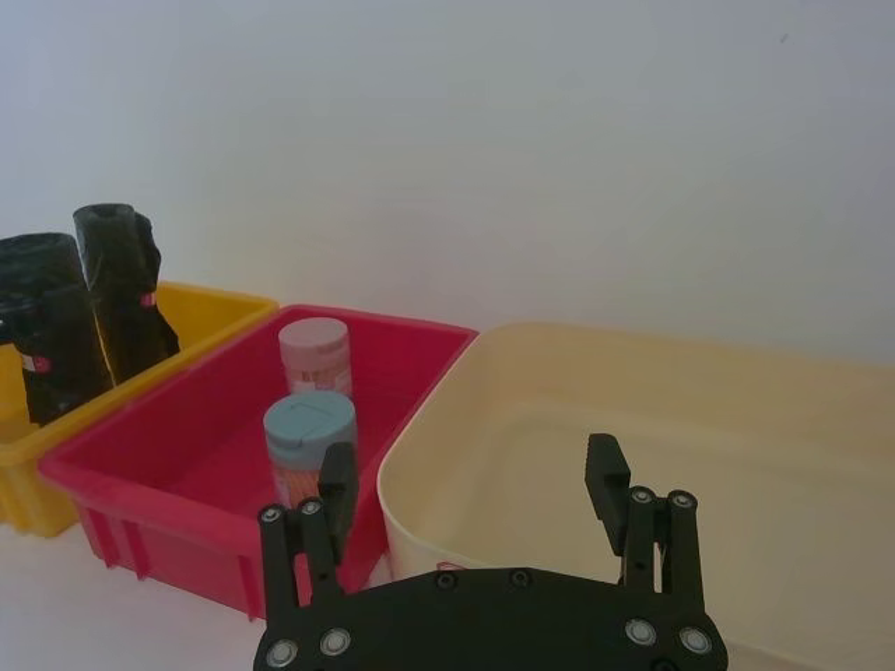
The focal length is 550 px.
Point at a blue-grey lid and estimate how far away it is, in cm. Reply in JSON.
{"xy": [312, 420], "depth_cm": 29.5}
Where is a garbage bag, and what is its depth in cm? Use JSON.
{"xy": [119, 252], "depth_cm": 40.6}
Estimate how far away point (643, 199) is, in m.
0.44
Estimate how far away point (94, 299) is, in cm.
42.1
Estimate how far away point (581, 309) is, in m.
0.50
